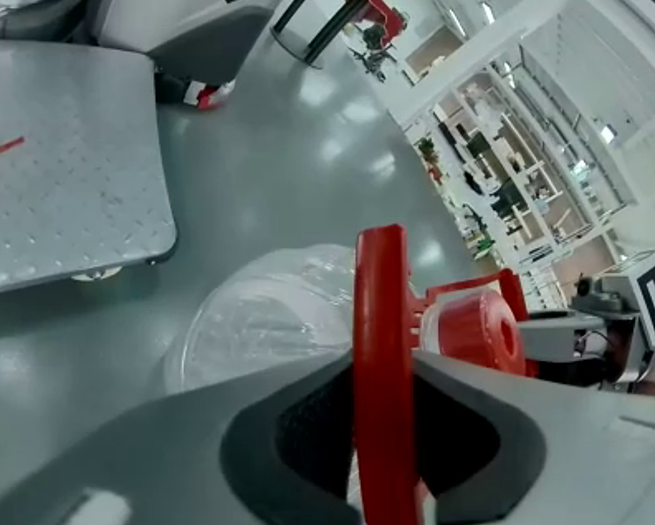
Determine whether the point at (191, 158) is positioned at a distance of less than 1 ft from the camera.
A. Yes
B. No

B. No

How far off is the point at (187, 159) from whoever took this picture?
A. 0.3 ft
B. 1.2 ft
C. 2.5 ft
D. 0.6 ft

C. 2.5 ft

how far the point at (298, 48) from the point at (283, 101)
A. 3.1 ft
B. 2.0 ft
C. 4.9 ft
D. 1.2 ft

A. 3.1 ft

